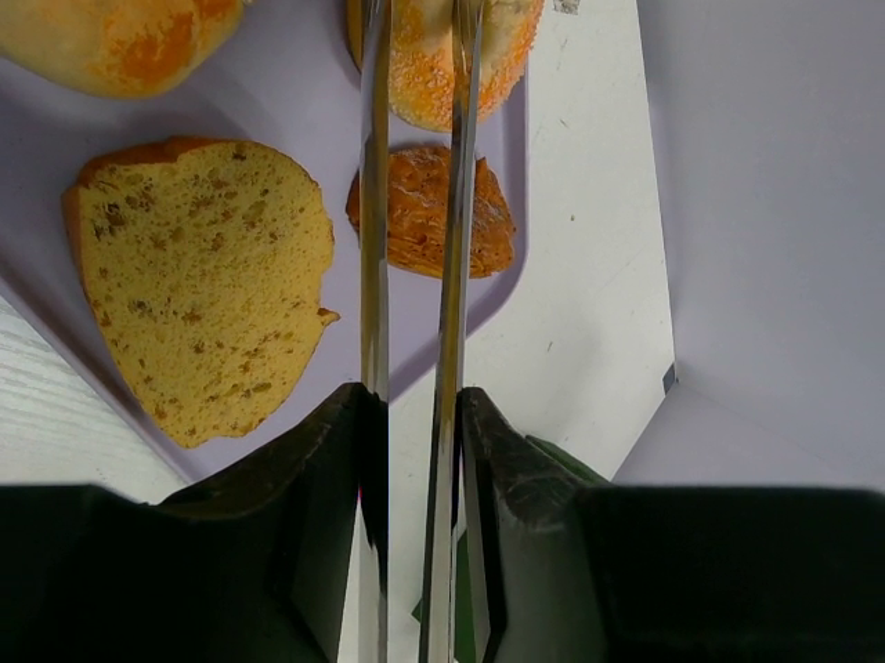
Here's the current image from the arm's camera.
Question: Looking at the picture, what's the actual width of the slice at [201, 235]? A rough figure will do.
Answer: Approximately 8 centimetres

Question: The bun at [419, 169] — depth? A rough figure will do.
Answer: Approximately 23 centimetres

